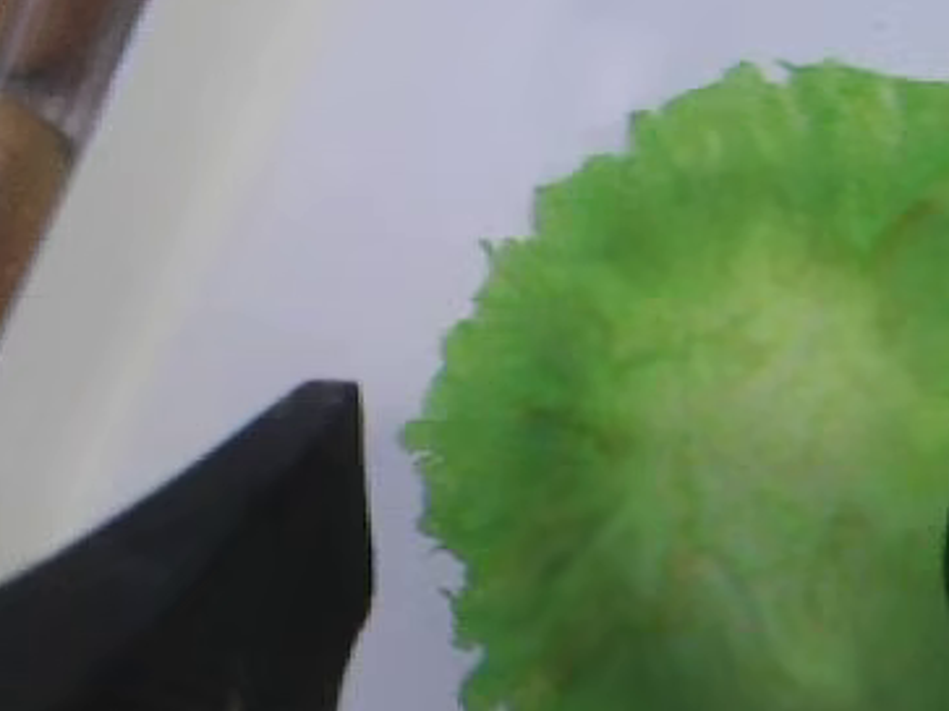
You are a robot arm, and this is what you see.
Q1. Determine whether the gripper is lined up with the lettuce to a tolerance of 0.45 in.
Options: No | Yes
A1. No

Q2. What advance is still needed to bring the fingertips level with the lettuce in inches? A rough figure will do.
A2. 2 in

